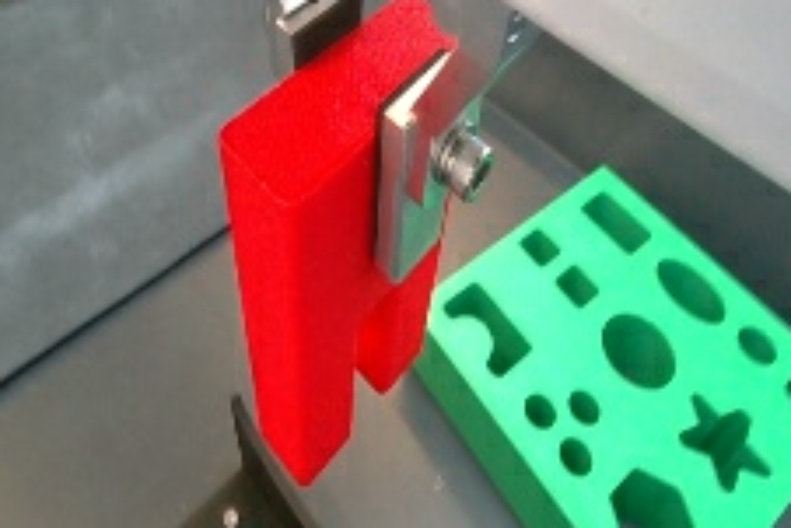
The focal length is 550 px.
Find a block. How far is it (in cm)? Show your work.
Position in the image: (624, 396)
Edges: (510, 501), (776, 315)
Apparent size = √((776 − 510)² + (501 − 315)²) = 325 px
Physical size ≈ 23.9 cm
Distance from the camera = focal length × physical size ÷ apparent size = 550 × 23.9 ÷ 325 = 40.4 cm
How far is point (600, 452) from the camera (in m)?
0.36
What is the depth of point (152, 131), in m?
0.49
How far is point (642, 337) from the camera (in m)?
0.42
